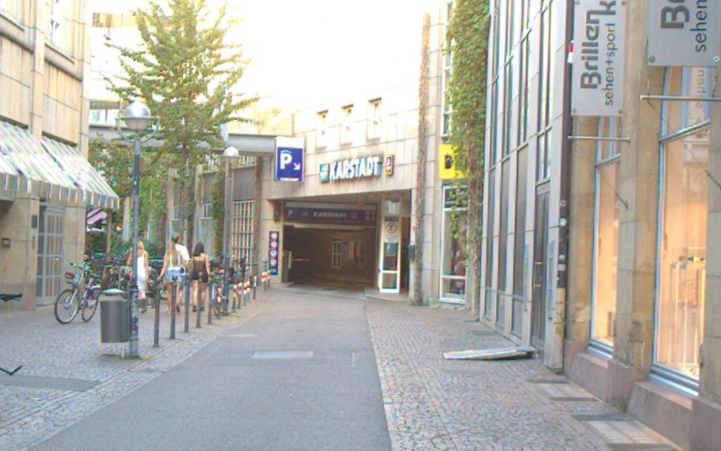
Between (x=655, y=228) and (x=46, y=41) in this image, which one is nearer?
(x=655, y=228)

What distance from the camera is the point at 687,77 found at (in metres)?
13.0

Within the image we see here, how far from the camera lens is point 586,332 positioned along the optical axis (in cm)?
1782

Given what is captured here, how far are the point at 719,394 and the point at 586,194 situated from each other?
7.36 meters

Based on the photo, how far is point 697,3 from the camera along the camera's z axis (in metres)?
10.5

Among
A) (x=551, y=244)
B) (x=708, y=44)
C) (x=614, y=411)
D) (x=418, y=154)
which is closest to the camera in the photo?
(x=708, y=44)

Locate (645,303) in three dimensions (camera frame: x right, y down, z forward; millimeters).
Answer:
(2703, 711, 13939)

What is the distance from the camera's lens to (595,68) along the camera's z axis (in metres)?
14.4

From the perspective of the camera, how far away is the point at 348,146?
4743 centimetres

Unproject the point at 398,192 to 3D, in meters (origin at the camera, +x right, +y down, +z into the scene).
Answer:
(1.17, -0.97, 45.03)

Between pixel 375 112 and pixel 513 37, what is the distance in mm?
19483

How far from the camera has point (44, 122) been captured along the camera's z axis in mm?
31785

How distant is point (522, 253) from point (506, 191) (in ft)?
10.0

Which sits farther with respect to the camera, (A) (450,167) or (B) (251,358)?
(A) (450,167)

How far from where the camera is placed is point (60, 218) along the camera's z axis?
116 ft

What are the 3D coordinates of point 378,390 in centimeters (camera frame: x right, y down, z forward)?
(18, 169, 1539)

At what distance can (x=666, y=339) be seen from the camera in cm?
1386

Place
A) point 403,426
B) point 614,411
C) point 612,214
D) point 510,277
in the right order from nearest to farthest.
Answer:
point 403,426, point 614,411, point 612,214, point 510,277

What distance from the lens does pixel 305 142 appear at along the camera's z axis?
51.2 metres

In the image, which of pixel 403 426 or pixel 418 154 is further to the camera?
pixel 418 154

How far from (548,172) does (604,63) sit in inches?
240

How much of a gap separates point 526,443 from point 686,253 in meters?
3.38

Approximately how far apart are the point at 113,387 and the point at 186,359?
4.23 metres
